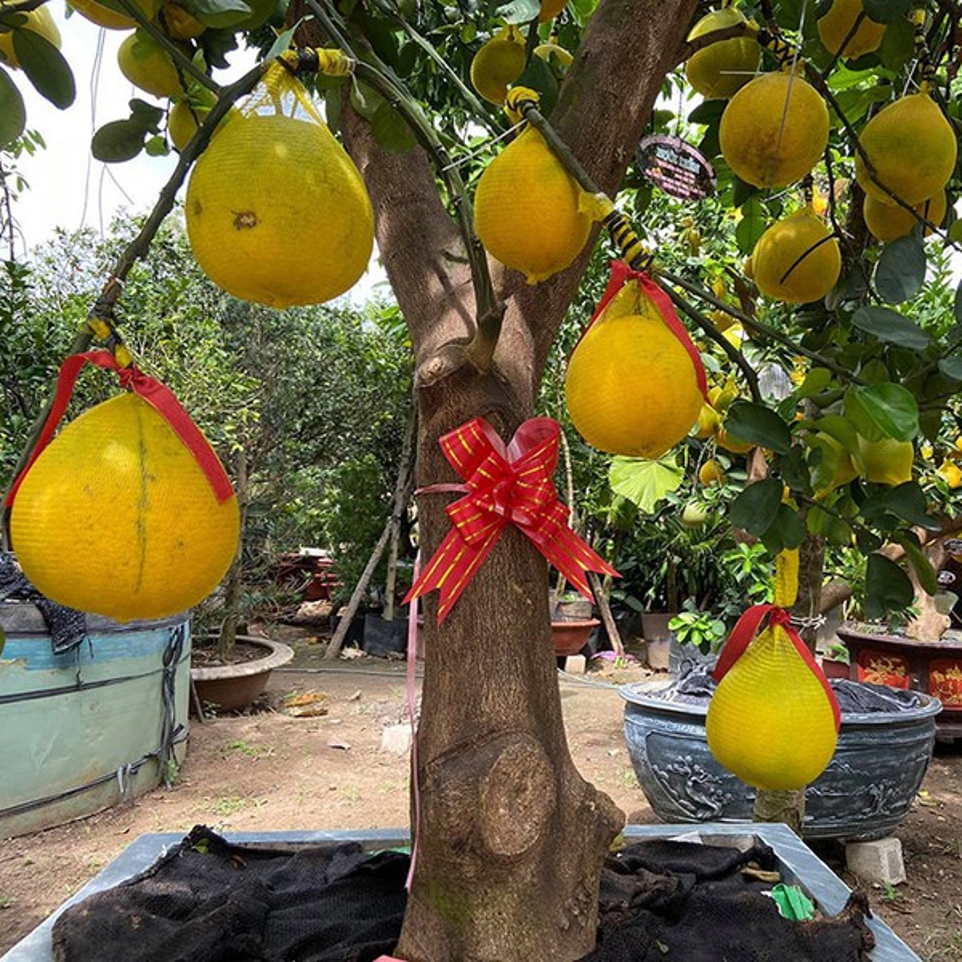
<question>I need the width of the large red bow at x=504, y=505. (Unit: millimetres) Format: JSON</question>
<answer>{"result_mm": 248}</answer>
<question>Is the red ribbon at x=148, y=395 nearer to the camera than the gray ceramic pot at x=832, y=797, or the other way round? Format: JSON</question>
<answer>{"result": "red ribbon"}</answer>
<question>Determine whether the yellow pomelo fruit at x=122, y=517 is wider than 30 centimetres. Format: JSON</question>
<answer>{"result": false}</answer>
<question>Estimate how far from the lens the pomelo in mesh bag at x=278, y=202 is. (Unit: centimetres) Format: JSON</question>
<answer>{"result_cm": 92.7}</answer>
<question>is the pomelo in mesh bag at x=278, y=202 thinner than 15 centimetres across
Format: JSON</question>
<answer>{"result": false}</answer>
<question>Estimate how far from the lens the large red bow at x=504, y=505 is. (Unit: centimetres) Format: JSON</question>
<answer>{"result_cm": 139.4}</answer>
